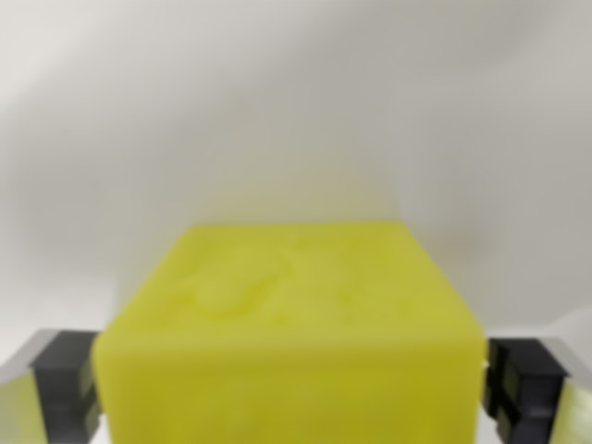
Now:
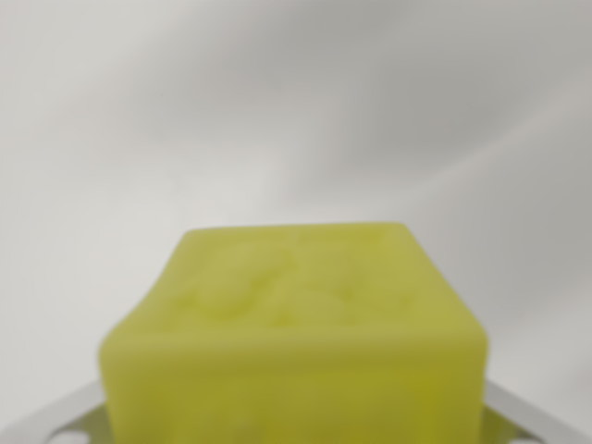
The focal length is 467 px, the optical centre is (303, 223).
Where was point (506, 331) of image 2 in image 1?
out of view
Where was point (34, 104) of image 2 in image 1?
out of view
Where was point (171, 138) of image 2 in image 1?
[28, 202]
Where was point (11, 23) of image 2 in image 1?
out of view
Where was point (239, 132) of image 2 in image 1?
[166, 190]
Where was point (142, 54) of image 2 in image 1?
out of view
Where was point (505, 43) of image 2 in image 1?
out of view
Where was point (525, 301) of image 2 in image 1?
out of view
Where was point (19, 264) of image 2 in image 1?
out of view
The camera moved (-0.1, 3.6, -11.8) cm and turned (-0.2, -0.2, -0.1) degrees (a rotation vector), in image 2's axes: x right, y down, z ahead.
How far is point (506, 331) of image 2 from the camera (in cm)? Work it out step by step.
Same point in image 1: out of view, so can't triangulate
Depth by eye: about 26.1 cm
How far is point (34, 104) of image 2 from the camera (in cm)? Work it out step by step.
Same point in image 1: out of view, so can't triangulate
Depth by eye: about 22.8 cm
